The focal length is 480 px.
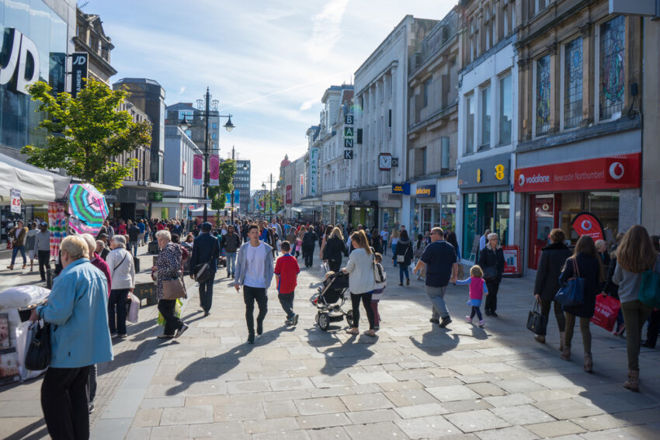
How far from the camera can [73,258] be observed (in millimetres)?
3914

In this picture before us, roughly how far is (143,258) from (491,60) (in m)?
17.4

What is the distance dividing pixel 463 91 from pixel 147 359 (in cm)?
1909

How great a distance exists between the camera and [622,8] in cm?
1046

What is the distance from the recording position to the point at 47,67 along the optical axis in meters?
24.9

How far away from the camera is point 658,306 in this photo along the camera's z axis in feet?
17.8

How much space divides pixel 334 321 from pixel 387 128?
2763 cm

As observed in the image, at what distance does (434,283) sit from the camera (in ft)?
28.4

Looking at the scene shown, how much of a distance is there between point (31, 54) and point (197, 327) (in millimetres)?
21215

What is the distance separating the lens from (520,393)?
5500 millimetres

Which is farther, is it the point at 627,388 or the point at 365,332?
the point at 365,332

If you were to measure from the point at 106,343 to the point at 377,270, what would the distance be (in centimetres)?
506

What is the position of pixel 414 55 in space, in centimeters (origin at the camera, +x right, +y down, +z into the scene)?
(533, -1042, 3055)

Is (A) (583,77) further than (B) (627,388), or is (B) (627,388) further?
(A) (583,77)

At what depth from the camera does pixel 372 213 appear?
124ft

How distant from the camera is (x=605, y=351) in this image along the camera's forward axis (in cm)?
731

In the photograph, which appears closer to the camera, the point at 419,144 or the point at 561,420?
the point at 561,420

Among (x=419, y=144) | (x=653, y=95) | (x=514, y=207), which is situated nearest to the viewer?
(x=653, y=95)

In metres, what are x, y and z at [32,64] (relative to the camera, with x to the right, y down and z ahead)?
(-14.34, -7.48, 23.25)

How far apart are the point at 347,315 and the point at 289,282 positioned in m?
1.22

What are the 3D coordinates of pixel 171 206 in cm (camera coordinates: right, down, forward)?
(-2171, -181, 6631)

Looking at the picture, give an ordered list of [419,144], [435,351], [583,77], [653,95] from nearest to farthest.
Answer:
[435,351] → [653,95] → [583,77] → [419,144]

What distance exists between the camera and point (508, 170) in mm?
17641
